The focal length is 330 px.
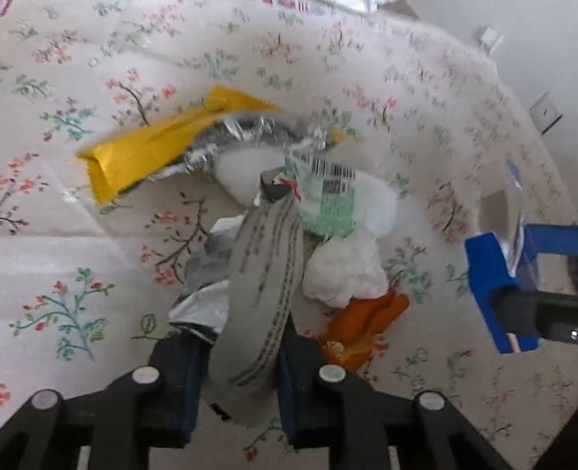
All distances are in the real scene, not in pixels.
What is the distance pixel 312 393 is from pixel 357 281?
0.10 m

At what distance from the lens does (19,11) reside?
0.644 feet

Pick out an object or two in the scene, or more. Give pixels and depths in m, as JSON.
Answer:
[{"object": "crumpled tissue", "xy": [343, 267], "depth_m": 0.171}, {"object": "orange scrap", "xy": [370, 322], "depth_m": 0.165}, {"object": "yellow foil wrapper", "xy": [164, 148], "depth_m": 0.153}, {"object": "floral bed sheet", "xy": [23, 235], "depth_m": 0.135}, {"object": "green label", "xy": [327, 191], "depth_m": 0.192}, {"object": "white printed paper bag", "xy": [267, 267], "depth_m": 0.094}]

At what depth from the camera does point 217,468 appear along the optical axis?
0.398 ft

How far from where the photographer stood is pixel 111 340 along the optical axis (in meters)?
0.13

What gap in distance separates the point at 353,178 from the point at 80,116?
7.10 inches

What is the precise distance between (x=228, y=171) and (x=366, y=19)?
36.7 centimetres

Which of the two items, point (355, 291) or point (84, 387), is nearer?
point (84, 387)

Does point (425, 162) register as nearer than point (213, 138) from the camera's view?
No

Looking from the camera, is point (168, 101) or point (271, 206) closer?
point (271, 206)

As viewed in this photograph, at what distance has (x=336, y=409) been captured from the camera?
73 mm

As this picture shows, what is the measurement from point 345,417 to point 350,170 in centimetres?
15.7

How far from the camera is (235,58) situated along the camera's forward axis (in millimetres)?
254

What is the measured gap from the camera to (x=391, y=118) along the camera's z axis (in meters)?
0.28

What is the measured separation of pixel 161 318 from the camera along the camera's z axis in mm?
146

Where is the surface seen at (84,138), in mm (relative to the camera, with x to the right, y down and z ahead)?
(-125, -61, 174)

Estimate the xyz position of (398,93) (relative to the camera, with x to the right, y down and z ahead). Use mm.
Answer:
(112, -137, 296)

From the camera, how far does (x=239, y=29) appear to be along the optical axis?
0.914 feet
